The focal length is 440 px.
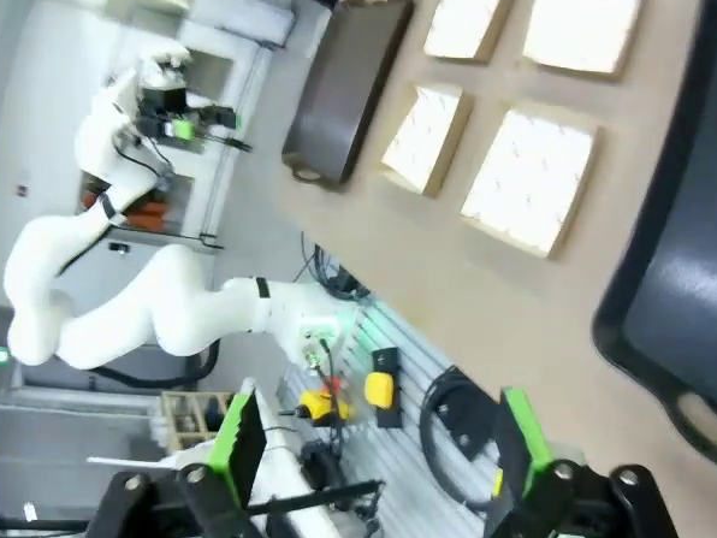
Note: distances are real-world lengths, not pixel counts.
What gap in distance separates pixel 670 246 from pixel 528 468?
300 millimetres

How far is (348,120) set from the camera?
750 millimetres

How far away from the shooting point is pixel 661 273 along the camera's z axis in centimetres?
29.8

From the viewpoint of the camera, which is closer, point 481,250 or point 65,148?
point 481,250

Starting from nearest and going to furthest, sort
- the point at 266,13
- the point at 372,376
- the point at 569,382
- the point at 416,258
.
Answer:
the point at 569,382
the point at 416,258
the point at 372,376
the point at 266,13

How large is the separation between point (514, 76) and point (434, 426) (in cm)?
53.7

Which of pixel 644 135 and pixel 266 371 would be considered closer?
pixel 644 135

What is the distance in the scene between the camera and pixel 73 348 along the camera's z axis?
0.670 meters

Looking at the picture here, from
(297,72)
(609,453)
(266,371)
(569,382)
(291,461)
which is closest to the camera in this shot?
(609,453)

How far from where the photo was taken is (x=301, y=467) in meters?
0.927

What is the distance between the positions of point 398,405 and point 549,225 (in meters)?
0.475

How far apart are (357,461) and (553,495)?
835 mm

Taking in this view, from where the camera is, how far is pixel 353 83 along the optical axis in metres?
0.754

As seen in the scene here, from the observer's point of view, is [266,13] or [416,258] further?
[266,13]

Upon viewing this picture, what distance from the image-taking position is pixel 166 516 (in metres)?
0.085

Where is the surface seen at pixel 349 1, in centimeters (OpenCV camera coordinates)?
(-2.3, -56.3, 80.2)

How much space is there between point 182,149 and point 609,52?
4154 millimetres

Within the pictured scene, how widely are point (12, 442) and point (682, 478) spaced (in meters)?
3.716

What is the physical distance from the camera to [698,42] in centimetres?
25.7

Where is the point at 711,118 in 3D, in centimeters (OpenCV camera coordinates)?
(29.4, -13.0, 26.4)

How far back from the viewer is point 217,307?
80.2 centimetres

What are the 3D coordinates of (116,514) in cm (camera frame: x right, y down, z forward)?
(-5.2, 5.2, 7.3)

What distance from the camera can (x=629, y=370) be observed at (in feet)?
0.962
